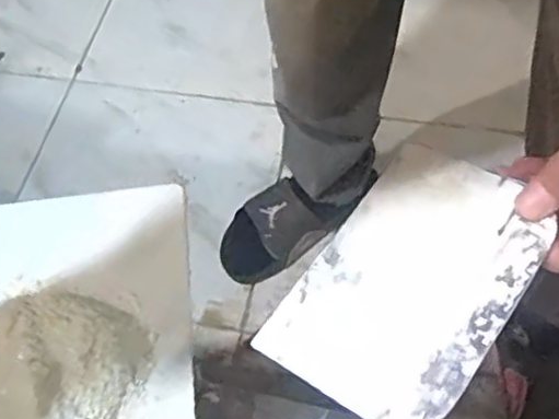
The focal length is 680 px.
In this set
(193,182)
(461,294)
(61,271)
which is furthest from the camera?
(193,182)

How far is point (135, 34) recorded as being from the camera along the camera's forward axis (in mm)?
1213

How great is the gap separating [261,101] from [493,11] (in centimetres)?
43.4

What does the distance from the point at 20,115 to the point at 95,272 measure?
702mm

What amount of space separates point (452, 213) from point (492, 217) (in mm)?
20

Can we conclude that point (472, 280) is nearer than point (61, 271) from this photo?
Yes

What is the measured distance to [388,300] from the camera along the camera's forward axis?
34.0cm

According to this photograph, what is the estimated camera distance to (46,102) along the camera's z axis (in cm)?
114.1

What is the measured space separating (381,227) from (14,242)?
0.299 meters

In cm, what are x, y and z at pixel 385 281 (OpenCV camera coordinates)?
(5.3, 3.6, 34.5)

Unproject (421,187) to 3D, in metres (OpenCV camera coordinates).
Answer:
(0.076, -0.012, 0.370)

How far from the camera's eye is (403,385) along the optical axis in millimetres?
313

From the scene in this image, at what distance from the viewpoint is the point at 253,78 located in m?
1.148

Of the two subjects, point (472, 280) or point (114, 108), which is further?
point (114, 108)

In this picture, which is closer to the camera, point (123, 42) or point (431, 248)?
point (431, 248)

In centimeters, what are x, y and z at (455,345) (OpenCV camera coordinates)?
(8.0, 6.2, 31.8)

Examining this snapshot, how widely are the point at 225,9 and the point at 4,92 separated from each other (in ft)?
1.337

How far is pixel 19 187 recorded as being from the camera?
1048mm

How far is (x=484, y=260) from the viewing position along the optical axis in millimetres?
339

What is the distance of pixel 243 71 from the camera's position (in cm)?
115.6

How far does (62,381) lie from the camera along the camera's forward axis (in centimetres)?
42.6

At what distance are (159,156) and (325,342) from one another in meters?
0.803

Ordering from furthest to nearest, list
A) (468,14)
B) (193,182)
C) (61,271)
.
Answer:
(468,14) > (193,182) > (61,271)
